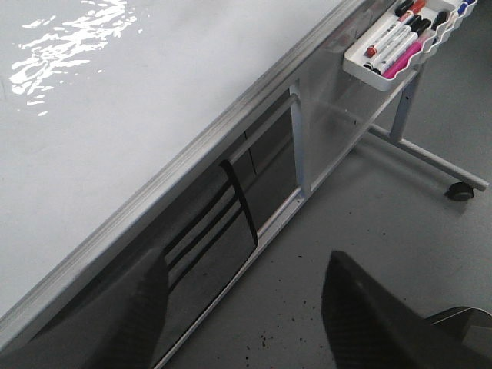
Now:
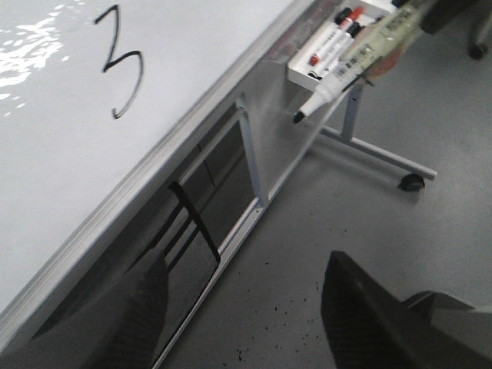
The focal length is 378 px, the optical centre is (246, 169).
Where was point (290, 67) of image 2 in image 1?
[346, 57]
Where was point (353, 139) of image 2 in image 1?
[402, 140]
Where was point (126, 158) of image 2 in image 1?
[184, 130]
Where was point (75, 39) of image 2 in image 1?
[150, 13]
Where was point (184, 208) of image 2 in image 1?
[231, 186]
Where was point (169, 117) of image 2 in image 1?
[227, 95]
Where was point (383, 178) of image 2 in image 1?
[430, 184]
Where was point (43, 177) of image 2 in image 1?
[111, 139]
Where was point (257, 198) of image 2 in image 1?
[299, 188]
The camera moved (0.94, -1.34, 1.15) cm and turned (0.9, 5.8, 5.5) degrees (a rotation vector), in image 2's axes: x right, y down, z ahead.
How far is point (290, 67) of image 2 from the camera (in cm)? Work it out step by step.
Same point in image 1: (346, 57)
Lens distortion: small
Without the rotation = (346, 57) rotated by (-0.9, -5.8, -5.5) degrees = (295, 59)
Shift in y = 59 − 67 = -8 px, too small to triangulate
Estimated depth ≈ 56.5 cm
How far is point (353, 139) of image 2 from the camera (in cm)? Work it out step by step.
Same point in image 1: (402, 140)
Lens distortion: small
Without the rotation = (402, 140) rotated by (-0.9, -5.8, -5.5) degrees = (356, 134)
Shift in y = 134 − 139 = -5 px, too small to triangulate
Estimated depth ≈ 120.3 cm
